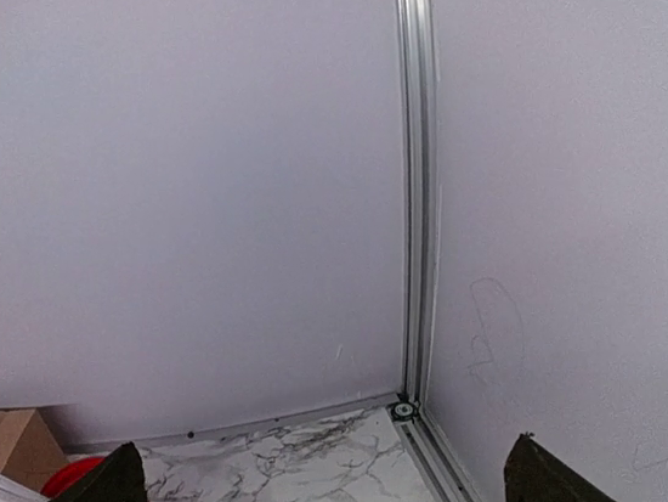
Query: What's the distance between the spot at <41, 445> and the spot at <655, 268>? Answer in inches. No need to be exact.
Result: Roughly 26 inches in a straight line.
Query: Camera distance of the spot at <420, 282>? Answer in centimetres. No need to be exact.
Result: The depth is 54 centimetres.
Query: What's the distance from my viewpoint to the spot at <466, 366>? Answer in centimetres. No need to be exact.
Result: It's roughly 48 centimetres from the lens.
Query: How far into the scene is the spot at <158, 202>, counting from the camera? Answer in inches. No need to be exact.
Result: Its depth is about 17 inches.
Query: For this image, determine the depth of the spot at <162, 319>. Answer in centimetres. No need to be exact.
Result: It's about 49 centimetres away.
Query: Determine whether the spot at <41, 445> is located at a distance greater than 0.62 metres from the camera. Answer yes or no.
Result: No
